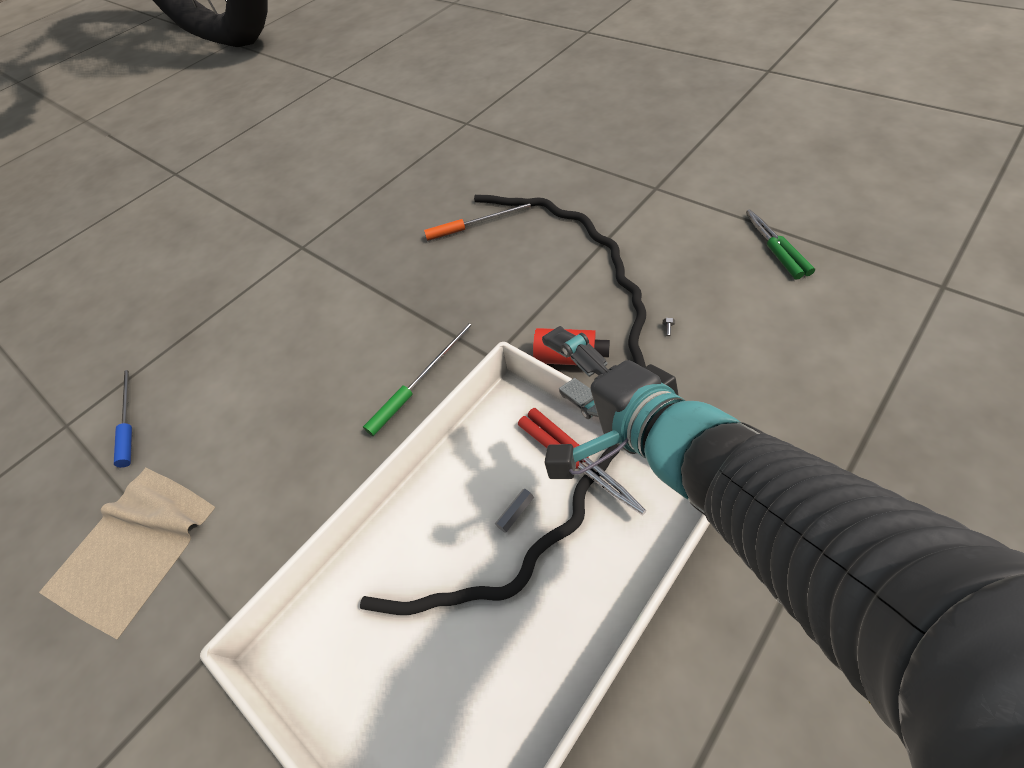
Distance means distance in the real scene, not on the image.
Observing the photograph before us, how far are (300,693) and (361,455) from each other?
31.5 cm

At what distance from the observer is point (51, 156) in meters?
1.47

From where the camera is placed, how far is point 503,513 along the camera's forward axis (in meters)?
0.71

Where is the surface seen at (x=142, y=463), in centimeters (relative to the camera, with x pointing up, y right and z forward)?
(-12.6, -58.6, 85.7)

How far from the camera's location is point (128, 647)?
69.5 centimetres

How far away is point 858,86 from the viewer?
3.998ft

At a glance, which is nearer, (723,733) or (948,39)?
(723,733)

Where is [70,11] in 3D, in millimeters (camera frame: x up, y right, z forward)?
(1477, -1751, 2143)

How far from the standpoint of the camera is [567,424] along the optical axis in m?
0.80

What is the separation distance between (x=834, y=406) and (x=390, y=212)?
35.73 inches

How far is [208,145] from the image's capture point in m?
1.41

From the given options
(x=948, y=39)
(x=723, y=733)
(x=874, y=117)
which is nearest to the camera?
(x=723, y=733)

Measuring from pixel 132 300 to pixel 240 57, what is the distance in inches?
41.75

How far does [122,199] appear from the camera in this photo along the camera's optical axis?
51.48 inches

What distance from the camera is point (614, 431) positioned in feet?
1.62

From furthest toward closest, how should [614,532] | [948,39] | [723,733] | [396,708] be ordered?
[948,39], [614,532], [396,708], [723,733]

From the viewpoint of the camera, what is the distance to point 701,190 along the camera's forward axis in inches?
42.40

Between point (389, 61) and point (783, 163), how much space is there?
112.9 cm

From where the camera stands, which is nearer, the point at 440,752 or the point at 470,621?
the point at 440,752

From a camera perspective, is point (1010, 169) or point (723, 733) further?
point (1010, 169)

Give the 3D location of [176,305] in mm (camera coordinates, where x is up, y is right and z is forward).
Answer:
(154, -660, 1063)

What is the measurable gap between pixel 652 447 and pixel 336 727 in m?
0.48

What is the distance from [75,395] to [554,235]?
0.92m
